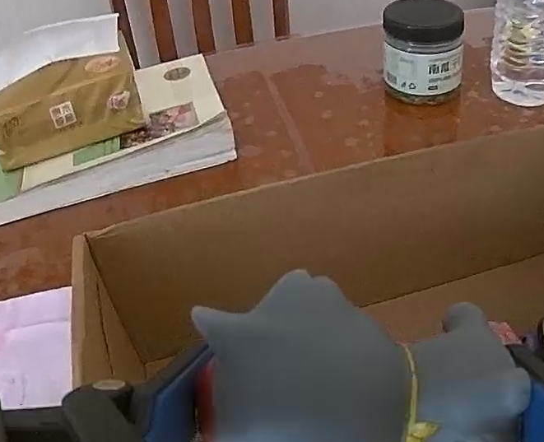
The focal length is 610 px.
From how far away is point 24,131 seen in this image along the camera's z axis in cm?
47.0

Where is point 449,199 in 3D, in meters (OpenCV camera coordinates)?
(0.096, -0.012, 0.324)

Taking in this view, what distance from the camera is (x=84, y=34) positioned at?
19.13 inches

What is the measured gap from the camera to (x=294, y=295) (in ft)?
0.428

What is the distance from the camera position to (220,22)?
1257 mm

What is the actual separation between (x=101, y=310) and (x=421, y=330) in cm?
18.1

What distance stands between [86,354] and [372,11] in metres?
1.278

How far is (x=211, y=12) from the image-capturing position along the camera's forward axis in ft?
4.074

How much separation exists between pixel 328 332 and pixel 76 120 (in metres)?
0.409

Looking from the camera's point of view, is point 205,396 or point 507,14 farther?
point 507,14

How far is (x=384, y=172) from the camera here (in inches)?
11.97

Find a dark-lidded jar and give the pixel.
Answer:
(424, 55)

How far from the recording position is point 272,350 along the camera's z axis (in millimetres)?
124

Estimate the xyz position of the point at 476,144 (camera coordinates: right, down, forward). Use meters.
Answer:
(0.106, -0.040, 0.305)

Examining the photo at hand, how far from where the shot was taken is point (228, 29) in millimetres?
1263

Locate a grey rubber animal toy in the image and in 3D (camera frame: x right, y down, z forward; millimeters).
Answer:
(340, 397), at (13, 36, 122)

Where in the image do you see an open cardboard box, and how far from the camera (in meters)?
[366, 216], 0.318 meters

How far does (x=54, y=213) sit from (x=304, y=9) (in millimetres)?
997

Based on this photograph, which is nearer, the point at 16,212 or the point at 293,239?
the point at 293,239

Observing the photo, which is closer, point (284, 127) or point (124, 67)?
point (124, 67)
